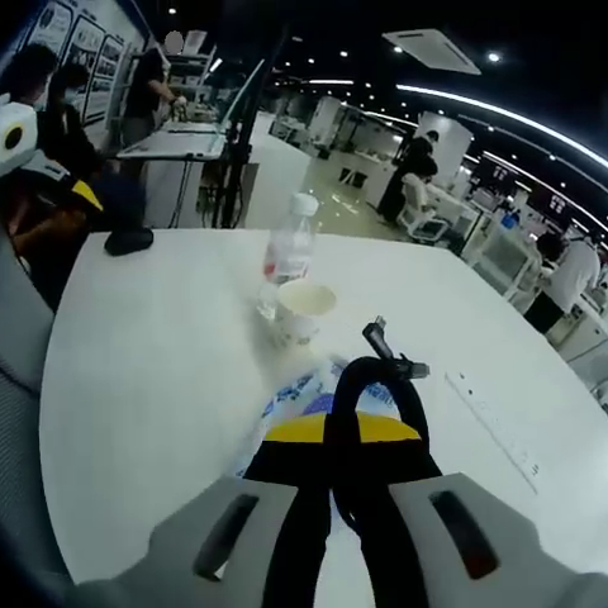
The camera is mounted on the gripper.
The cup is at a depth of 12 inches.
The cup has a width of 2 inches.
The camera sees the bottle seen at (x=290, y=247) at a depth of 13 inches.
